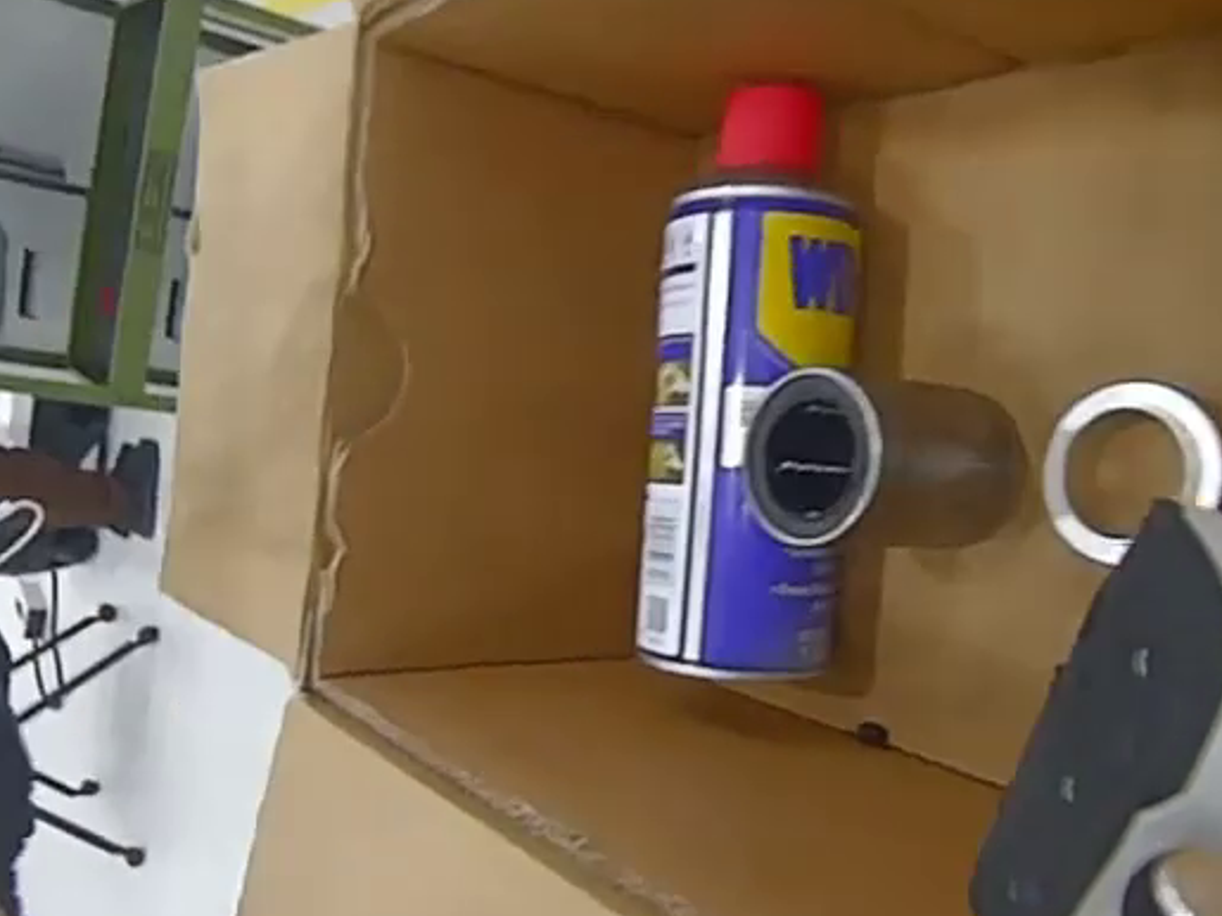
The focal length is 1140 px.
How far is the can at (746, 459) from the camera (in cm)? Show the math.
Physical span: about 15.6 cm
Opposite edges: (732, 676), (766, 181)
Apparent span = sqrt((766 - 732)^2 + (676 - 181)^2) = 496 px
Distance = focal length * physical span / apparent span = 1140 * 15.6 / 496 = 35.9 cm
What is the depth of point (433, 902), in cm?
31.1
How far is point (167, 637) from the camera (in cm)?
287.1
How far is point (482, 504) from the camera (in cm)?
42.8
